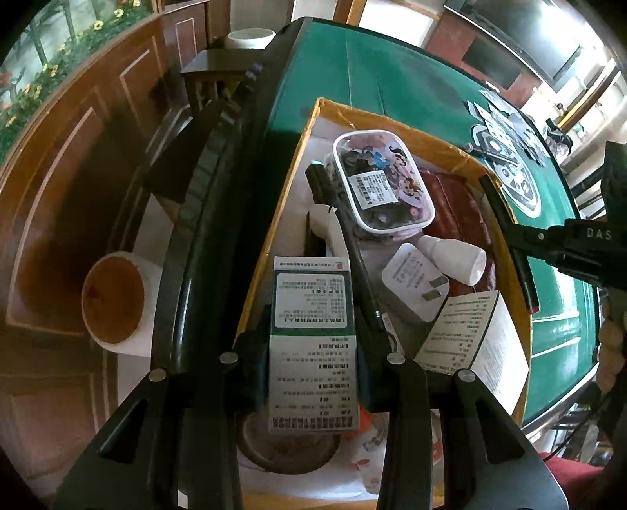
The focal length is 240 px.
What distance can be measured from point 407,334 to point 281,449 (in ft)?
0.35

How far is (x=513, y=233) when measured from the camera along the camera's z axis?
0.15 meters

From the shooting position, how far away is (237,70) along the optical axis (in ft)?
2.24

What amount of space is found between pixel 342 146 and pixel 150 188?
52.4 centimetres

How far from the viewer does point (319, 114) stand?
193 mm

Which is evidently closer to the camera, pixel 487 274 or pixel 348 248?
pixel 348 248

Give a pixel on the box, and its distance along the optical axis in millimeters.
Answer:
[507,274], 178 millimeters

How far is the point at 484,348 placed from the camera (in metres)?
0.10

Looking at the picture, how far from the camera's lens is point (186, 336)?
14.3 cm

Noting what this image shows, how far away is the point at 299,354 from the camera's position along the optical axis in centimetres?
9.1

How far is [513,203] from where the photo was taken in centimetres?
25.8

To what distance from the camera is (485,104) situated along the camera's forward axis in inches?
14.94

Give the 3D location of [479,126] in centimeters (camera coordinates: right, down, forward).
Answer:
(31.2, -23.7, 31.5)

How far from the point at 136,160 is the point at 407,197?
1116 millimetres

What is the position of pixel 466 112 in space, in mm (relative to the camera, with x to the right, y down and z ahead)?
(299, -273, 327)

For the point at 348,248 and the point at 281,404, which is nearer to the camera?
the point at 281,404

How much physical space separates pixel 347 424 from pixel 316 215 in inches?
4.68

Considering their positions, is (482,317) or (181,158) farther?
(181,158)
